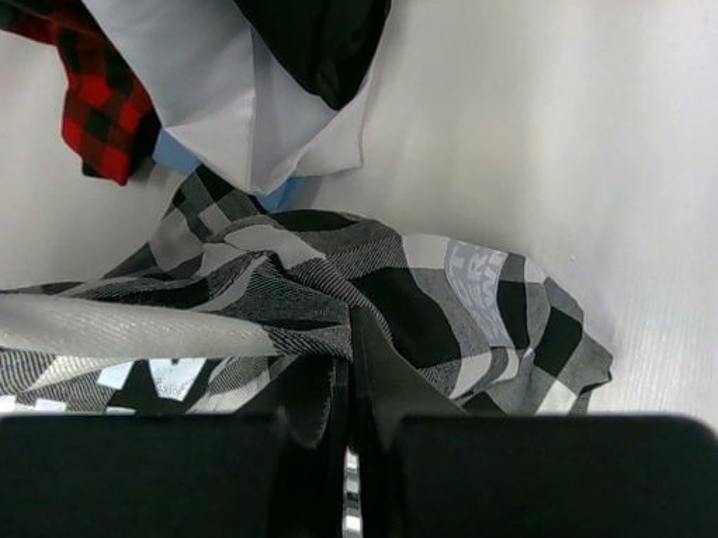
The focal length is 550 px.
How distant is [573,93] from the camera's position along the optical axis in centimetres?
37.4

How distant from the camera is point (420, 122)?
0.40 metres

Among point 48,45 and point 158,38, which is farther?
point 48,45

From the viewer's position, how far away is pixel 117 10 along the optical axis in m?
0.22

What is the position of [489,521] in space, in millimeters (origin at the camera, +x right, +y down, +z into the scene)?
(7, 14, 31)

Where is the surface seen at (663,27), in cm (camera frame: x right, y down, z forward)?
(20.6, -16.3, 36.2)

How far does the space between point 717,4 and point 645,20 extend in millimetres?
44

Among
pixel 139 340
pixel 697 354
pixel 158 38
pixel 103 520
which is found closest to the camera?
pixel 103 520

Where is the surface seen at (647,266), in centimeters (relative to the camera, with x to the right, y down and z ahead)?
(19.1, -0.2, 36.3)

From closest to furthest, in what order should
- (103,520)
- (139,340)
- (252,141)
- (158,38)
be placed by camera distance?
1. (103,520)
2. (139,340)
3. (158,38)
4. (252,141)

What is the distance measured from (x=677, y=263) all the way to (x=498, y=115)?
0.15m

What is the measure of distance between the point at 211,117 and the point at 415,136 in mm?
163

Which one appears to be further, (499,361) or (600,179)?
(600,179)

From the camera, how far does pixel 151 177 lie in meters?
0.45

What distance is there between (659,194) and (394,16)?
8.95 inches

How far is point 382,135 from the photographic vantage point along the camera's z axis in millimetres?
404

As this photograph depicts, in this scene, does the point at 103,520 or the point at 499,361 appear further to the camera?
the point at 499,361

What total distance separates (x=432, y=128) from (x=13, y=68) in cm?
38.1

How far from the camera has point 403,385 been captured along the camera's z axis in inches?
3.63

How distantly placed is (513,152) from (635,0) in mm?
131

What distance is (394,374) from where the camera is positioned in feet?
0.32

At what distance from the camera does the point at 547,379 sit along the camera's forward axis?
0.33m

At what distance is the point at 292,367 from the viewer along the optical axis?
0.10 m
